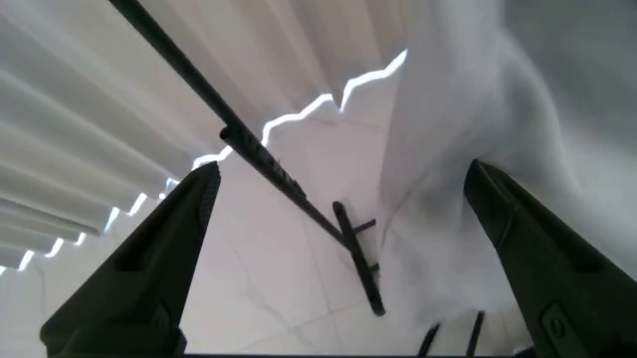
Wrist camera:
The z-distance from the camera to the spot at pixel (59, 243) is 157.1 centimeters.
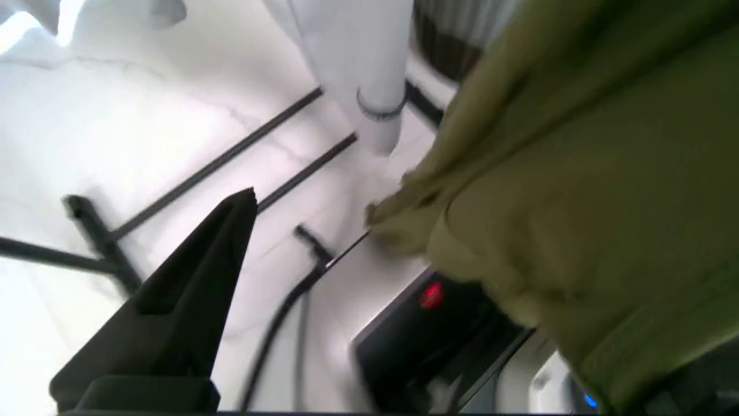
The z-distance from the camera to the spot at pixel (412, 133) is 85.1 centimeters.
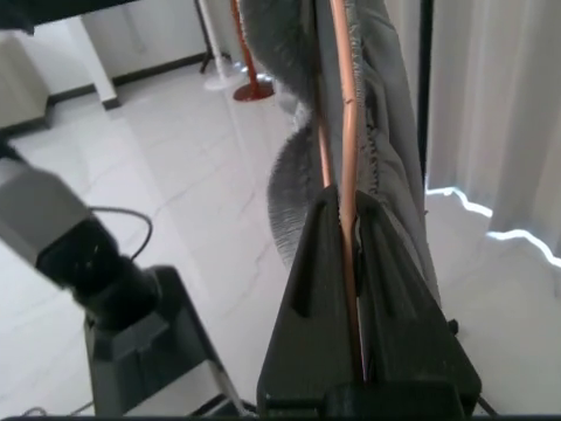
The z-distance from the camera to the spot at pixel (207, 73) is 369.4 centimeters.
